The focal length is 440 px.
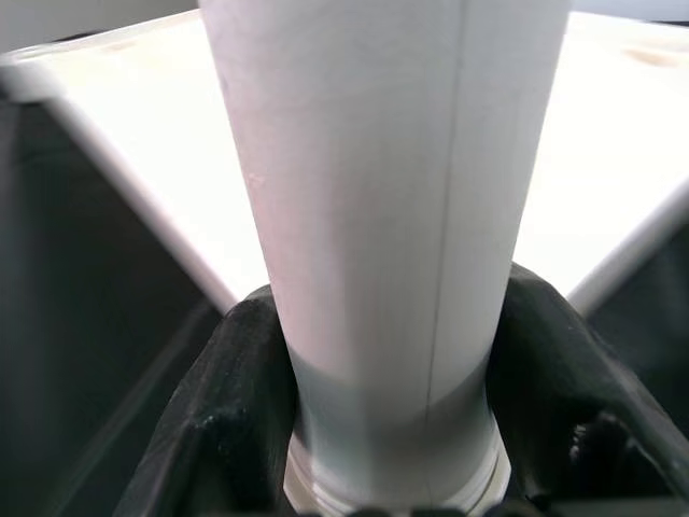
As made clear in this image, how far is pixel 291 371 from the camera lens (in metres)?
0.071

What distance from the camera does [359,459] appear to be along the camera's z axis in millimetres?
74

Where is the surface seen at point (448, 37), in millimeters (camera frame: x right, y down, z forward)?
(12, -24, 49)

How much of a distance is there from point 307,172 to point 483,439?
0.059 meters

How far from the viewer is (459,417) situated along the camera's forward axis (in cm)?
7.0

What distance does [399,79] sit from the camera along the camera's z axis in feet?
0.163

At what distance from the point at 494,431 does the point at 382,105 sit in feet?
0.208

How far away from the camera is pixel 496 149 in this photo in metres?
0.052

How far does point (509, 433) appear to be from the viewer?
6.7 centimetres

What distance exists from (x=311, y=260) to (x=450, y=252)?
0.057 ft

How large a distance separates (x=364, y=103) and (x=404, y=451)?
56 mm

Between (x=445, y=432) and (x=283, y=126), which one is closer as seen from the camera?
(x=283, y=126)

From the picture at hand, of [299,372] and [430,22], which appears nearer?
[430,22]

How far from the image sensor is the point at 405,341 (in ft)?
0.191

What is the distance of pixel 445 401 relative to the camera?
6.7 cm

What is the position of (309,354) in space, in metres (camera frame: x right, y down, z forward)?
(-0.005, 0.015, 0.064)

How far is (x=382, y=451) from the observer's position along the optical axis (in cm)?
7.2

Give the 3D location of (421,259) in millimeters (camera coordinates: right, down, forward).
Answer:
(9, 1, 53)

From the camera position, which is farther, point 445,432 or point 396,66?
point 445,432

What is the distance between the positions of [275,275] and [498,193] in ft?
0.102
